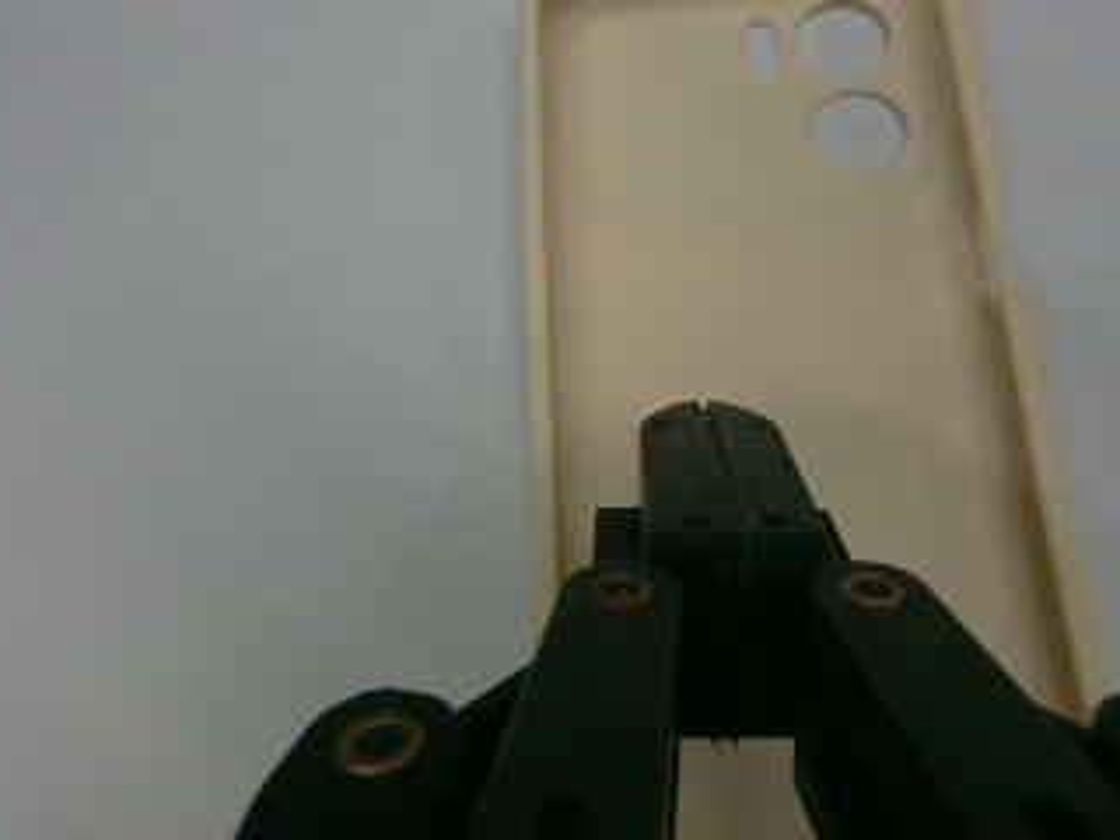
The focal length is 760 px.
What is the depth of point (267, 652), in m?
0.123
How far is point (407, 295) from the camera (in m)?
0.139
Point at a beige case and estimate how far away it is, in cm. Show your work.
Position in the image: (757, 278)
Endpoints: (528, 364), (1035, 353)
Apparent size = sqrt((1035 - 528)^2 + (364 - 353)^2) = 507 px
Real size: about 8.6 cm
Distance from the camera = focal length * real size / apparent size = 760 * 8.6 / 507 = 12.9 cm
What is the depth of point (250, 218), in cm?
14.6
